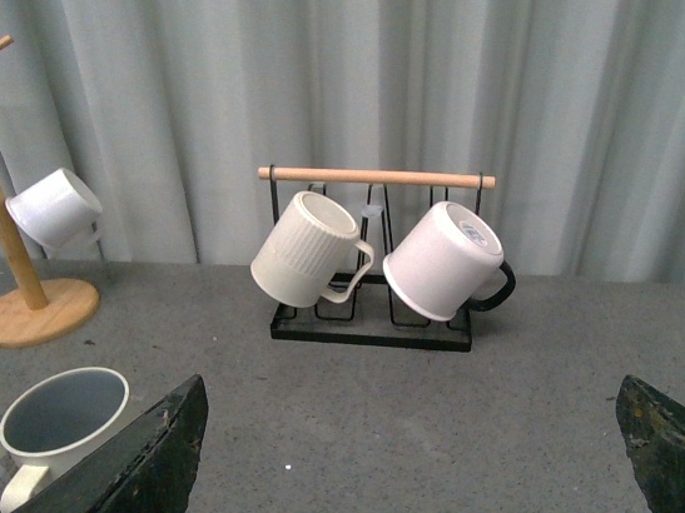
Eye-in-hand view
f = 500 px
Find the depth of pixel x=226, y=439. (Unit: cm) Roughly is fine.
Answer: About 44 cm from the camera.
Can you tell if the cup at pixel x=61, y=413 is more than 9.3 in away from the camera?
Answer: Yes.
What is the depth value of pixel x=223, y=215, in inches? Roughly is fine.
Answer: I'd estimate 27 in.
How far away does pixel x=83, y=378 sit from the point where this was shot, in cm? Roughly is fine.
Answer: Estimated at 38 cm.
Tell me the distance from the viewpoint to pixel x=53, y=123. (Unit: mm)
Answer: The depth is 646 mm.
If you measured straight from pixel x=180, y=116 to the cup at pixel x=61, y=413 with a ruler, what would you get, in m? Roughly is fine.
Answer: About 0.40 m, straight-line.
